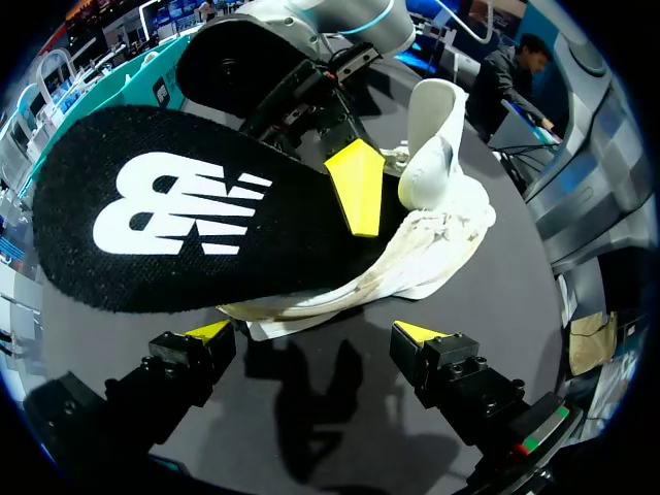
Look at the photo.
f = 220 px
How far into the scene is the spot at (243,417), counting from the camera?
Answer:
14.3 cm
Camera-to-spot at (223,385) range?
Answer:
15.3 cm
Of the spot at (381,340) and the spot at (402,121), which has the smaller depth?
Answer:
the spot at (381,340)
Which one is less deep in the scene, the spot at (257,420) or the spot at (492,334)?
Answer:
the spot at (257,420)
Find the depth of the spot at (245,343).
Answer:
17.1 cm
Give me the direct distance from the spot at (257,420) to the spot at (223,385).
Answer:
4.5 cm
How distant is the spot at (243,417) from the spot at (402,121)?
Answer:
45.5 cm
